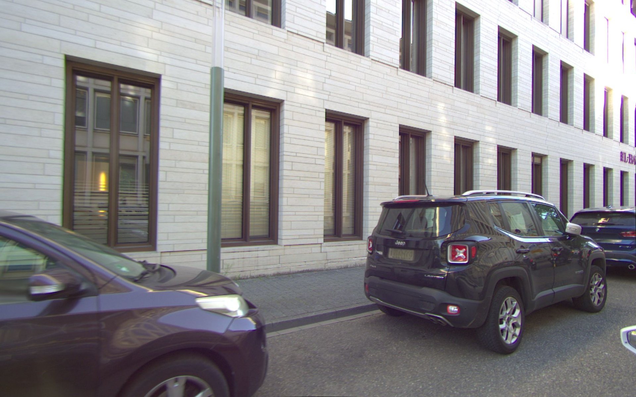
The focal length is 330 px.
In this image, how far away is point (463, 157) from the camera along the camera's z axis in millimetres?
11217

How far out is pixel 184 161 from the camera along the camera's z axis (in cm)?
593

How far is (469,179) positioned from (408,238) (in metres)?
8.40

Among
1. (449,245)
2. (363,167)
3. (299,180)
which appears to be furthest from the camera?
(363,167)

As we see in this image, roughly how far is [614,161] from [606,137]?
1770 mm

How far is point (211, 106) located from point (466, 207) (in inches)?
132

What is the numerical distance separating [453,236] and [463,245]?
0.69ft

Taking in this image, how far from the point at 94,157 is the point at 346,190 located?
792 centimetres

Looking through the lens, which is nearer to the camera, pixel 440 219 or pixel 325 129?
pixel 440 219

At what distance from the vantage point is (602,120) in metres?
17.6

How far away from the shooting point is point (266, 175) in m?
7.29

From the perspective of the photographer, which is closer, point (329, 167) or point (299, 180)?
point (299, 180)

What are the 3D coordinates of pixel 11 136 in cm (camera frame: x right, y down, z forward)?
(-443, -89, 467)

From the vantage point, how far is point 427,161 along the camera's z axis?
31.7ft

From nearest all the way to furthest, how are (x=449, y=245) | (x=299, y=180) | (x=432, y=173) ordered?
(x=449, y=245) < (x=299, y=180) < (x=432, y=173)

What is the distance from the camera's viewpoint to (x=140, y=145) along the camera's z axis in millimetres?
10379

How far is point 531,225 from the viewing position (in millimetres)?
4149

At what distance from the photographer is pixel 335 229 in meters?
8.11

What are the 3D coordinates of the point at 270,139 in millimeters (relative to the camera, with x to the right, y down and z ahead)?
(-1109, -1314, 7215)

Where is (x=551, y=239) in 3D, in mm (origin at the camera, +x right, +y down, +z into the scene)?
(3209, 511, 4537)

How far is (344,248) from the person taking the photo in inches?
310

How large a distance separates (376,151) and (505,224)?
5.01 metres
